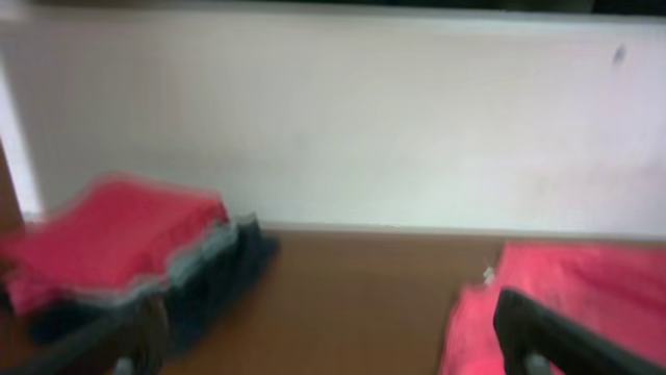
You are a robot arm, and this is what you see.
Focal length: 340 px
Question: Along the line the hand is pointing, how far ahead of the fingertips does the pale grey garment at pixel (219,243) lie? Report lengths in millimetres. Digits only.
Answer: 326

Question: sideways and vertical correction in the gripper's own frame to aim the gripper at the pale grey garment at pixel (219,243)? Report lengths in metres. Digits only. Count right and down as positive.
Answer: -0.165, 0.210

